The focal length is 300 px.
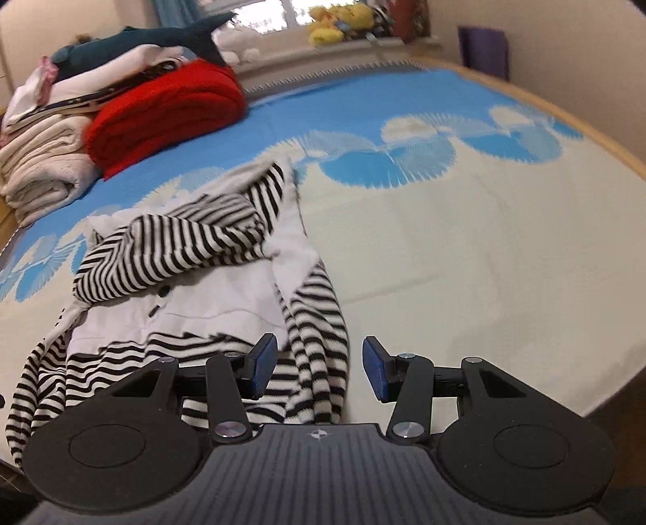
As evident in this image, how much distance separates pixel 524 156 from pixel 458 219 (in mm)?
270

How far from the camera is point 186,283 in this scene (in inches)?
14.66

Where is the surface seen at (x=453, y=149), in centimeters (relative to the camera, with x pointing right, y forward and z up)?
(25.1, 50.3, 23.1)

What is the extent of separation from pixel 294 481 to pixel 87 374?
0.39 meters

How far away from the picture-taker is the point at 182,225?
1.335ft

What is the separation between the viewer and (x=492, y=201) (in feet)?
1.24

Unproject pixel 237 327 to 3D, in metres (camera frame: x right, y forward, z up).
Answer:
(-0.082, 0.285, -0.056)

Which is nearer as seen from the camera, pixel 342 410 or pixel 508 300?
pixel 342 410

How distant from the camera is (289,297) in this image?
0.29 metres

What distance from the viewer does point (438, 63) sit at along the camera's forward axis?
1.01 metres

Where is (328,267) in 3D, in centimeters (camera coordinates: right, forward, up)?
(0.8, 35.4, 0.3)

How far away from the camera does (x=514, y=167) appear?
1.419ft

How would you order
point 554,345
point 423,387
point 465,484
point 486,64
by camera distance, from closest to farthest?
point 465,484, point 423,387, point 554,345, point 486,64

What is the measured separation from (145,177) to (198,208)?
1.549 ft

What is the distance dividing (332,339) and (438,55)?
156.2 cm

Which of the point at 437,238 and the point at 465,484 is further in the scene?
the point at 437,238

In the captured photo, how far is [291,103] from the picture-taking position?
0.90 meters

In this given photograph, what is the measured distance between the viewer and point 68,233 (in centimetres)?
63.7

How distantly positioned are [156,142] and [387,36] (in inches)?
47.39

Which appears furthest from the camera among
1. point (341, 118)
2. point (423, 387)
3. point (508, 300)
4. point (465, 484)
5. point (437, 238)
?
point (341, 118)

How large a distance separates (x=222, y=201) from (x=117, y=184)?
632mm

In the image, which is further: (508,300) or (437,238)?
(437,238)

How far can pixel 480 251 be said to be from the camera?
32.2 centimetres
